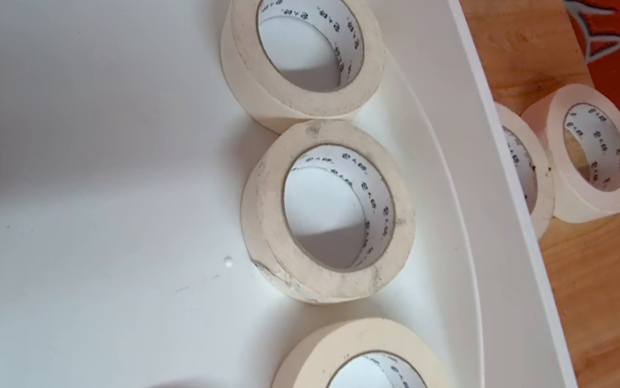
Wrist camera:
is point (186, 156) closer than 50 cm to the camera
Options: Yes | No
Yes
I need the actual distance from point (77, 225) to point (164, 304), not the on-screen one.
Options: 6.6 cm | 3.6 cm
6.6 cm
does point (560, 141) sit closer to the lens than point (151, 73) does
Options: Yes | No
No
What depth does the camera see point (77, 225) at?
Options: 42.2 cm | 25.8 cm | 69.2 cm
25.8 cm
Is point (450, 166) nearer to the camera than point (164, 304), or the other way round?
Options: point (450, 166) | point (164, 304)
point (164, 304)
Tell me how far into the scene point (243, 338) sits, measured from the camera.
Options: 143.5 cm | 27.8 cm | 48.1 cm | 83.1 cm
27.8 cm
